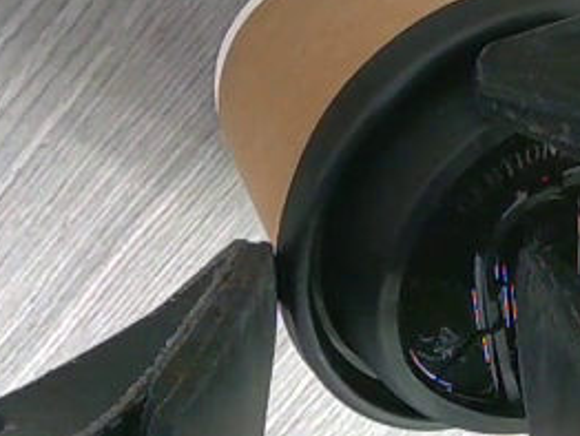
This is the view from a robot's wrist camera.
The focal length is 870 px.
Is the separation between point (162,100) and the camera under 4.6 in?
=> Nope
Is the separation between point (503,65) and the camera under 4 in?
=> Nope
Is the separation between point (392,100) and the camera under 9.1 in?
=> Yep
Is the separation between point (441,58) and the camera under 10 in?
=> Yep
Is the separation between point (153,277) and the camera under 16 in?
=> Yep
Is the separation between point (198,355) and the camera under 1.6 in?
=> Nope
